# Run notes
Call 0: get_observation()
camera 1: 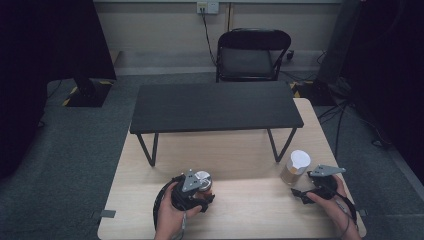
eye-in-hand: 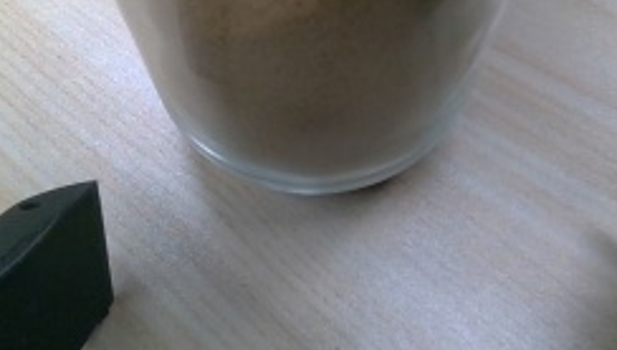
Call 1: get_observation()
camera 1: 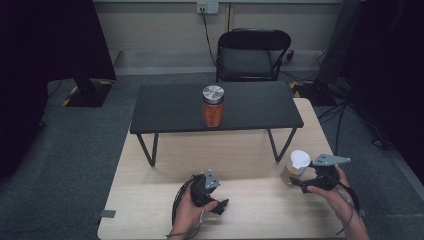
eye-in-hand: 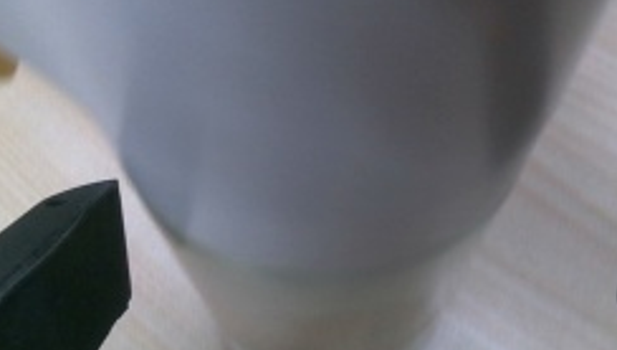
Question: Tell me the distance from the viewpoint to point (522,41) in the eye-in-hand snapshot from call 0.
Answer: From where the picture was taken, point (522,41) in the eye-in-hand snapshot from call 0 is about 15.7 cm away.

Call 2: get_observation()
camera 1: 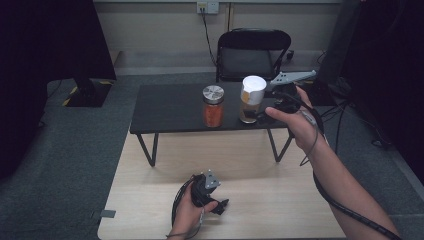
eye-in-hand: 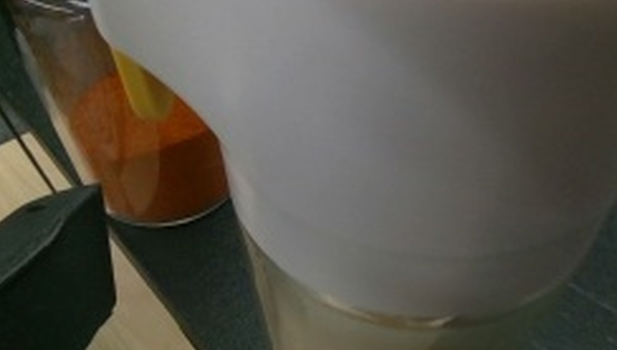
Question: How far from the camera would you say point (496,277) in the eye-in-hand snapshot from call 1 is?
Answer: Point (496,277) in the eye-in-hand snapshot from call 1 is at a depth of 16.9 cm.

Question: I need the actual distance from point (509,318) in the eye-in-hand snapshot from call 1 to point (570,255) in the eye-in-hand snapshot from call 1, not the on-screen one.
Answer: The distance from point (509,318) in the eye-in-hand snapshot from call 1 to point (570,255) in the eye-in-hand snapshot from call 1 is 3.1 cm.

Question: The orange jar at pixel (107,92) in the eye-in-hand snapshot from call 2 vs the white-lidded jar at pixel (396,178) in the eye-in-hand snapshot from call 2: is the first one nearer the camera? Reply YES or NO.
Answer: NO

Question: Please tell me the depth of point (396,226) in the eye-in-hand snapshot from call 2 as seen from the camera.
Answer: Along the camera's viewing axis, point (396,226) in the eye-in-hand snapshot from call 2 is 7.0 cm out.

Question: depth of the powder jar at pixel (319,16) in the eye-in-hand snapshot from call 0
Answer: From where the picture was taken, the powder jar at pixel (319,16) in the eye-in-hand snapshot from call 0 is about 8.0 cm away.

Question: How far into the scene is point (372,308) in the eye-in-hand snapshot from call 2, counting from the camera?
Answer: Along the camera's viewing axis, point (372,308) in the eye-in-hand snapshot from call 2 is 8.5 cm out.

